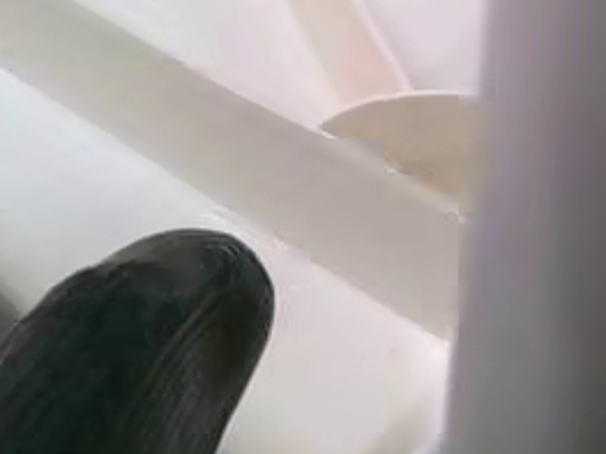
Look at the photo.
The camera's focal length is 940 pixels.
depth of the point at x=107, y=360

7.0 cm

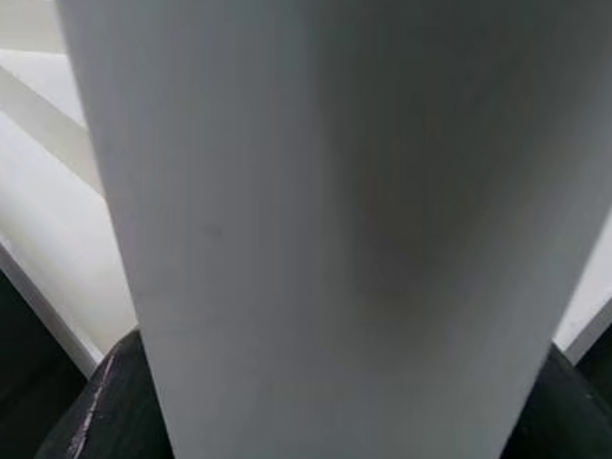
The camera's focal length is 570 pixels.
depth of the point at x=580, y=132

4.9 cm

